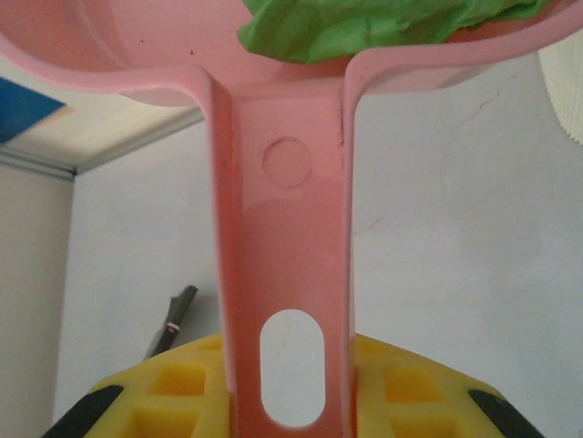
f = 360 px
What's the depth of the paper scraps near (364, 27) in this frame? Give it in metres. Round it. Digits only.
0.09
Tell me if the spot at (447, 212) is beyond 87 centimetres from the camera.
no
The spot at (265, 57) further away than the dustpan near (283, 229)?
yes
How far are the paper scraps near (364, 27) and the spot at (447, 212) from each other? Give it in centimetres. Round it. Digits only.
31
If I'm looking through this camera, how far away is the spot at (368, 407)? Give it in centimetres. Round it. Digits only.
6
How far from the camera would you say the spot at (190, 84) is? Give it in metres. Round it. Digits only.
0.06
